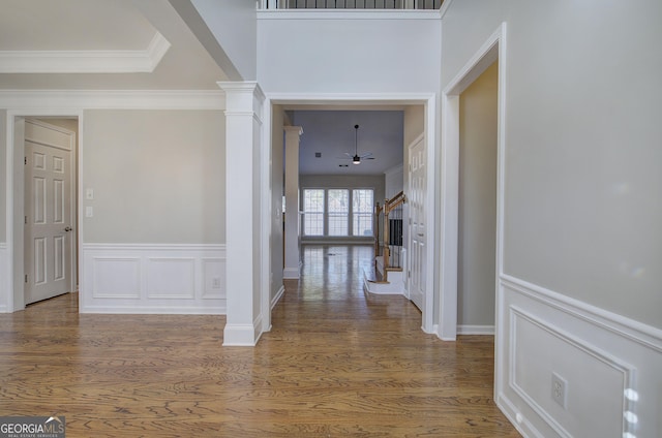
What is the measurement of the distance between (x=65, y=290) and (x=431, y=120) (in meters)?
5.25

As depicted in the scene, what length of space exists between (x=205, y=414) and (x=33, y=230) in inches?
150

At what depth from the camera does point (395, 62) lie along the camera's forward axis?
304 cm

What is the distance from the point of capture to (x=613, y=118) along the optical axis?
1.18 metres

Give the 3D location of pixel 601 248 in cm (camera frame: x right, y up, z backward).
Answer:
(105, -11, -124)

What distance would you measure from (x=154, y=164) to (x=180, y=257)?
3.62ft

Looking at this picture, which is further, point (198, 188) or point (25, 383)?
point (198, 188)

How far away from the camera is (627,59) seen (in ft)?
3.69

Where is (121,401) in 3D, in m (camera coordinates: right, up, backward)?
(-1.30, -1.13, -1.99)

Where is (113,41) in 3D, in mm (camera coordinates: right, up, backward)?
(-1927, 1570, -2832)

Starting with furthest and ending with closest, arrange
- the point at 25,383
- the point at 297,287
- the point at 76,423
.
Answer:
the point at 297,287, the point at 25,383, the point at 76,423

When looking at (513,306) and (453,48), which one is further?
(453,48)

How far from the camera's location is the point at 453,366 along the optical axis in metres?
2.46

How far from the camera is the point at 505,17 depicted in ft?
6.28

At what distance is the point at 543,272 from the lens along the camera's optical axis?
1.57 metres

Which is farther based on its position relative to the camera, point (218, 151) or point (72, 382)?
point (218, 151)

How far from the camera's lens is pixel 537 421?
1.62 meters

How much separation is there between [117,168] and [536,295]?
4139 mm

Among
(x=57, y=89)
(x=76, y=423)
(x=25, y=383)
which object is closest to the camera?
(x=76, y=423)

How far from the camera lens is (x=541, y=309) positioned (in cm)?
159

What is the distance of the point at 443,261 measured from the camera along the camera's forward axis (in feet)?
9.69

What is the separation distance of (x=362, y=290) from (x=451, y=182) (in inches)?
97.1

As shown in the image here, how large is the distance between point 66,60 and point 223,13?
2013 mm
